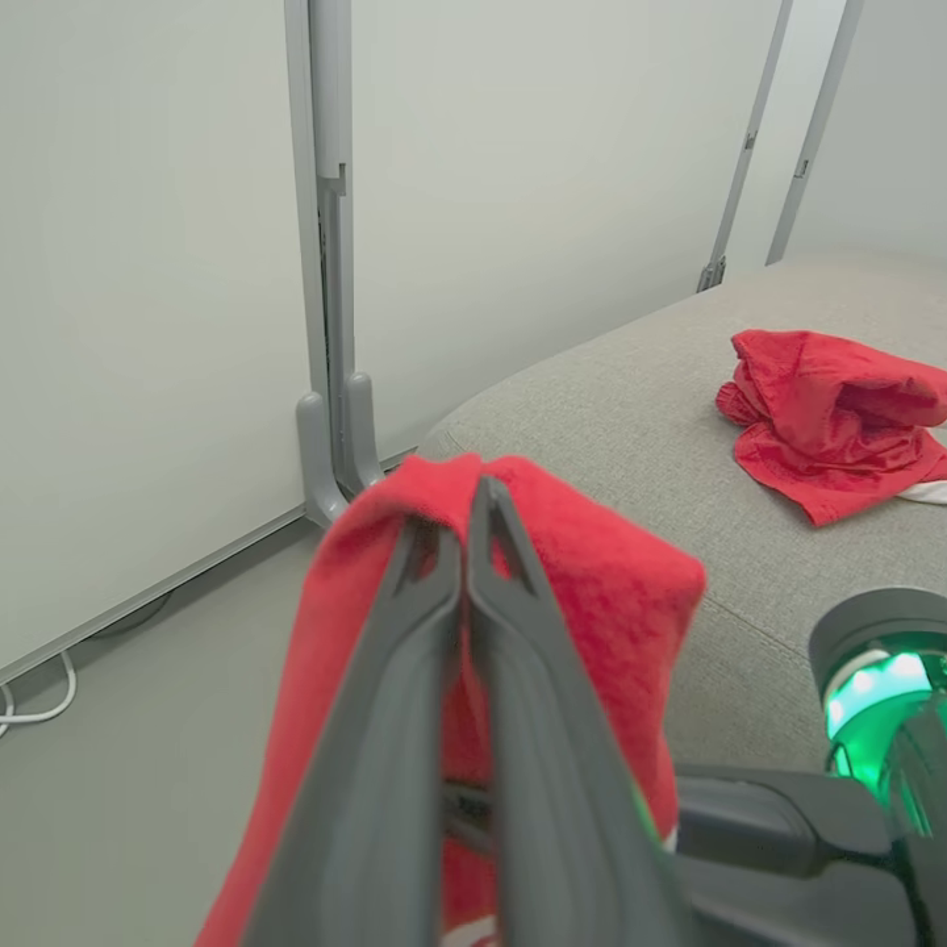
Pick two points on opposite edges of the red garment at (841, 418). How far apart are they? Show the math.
Physical size ≈ 13.6 cm
Endpoints: (827, 523), (853, 340)
Size in the image = √((853 - 827)² + (523 - 340)²) = 185 px
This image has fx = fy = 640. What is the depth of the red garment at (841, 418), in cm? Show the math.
Depth = focal length · physical size / size in the image = 640 · 13.6 / 185 = 47.0 cm
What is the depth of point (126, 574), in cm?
70.5
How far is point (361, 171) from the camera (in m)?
0.720
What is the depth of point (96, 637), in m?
0.766
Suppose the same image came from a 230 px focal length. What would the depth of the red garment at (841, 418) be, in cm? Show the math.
Depth = focal length · physical size / size in the image = 230 · 13.6 / 185 = 16.9 cm
